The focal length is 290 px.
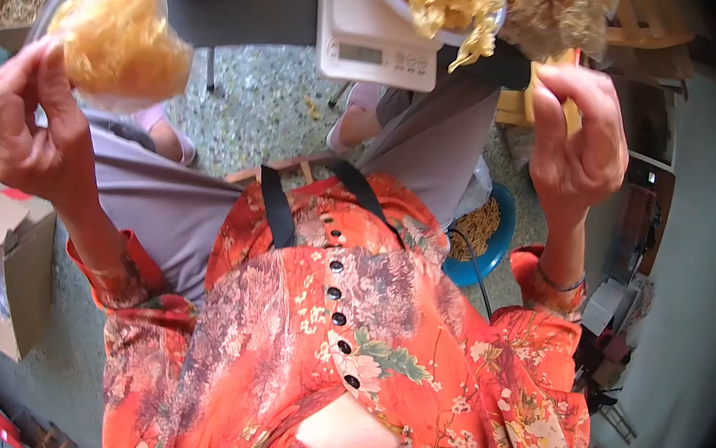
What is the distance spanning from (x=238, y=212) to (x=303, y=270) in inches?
5.60

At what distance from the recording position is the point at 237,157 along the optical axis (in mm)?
710

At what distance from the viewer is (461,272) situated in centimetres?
134.3

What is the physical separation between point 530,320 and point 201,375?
333 mm

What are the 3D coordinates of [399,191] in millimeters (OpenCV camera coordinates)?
(63, -48, 425)

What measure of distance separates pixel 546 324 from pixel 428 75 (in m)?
0.312

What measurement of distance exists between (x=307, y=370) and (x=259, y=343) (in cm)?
6.1

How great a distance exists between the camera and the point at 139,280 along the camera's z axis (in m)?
0.236

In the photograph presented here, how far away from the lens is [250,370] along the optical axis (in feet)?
0.639

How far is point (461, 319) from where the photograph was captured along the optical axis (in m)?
0.257

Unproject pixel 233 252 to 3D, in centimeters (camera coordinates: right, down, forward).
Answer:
(-15.3, 3.5, 32.9)

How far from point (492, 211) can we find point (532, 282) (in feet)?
3.009

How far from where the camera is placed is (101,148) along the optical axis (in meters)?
0.223

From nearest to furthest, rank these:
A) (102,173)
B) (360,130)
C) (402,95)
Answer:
(102,173)
(402,95)
(360,130)

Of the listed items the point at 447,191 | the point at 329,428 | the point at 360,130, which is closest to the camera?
the point at 329,428

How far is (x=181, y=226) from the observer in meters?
0.291

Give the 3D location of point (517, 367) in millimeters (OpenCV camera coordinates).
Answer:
(138, 117, 190)

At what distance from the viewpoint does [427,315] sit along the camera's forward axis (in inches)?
9.34

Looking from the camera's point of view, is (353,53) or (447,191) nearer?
(353,53)

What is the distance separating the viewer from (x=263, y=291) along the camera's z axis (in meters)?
0.254

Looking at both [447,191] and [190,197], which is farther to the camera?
[447,191]

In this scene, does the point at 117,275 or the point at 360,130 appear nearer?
the point at 117,275

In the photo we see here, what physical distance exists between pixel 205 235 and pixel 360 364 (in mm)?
240
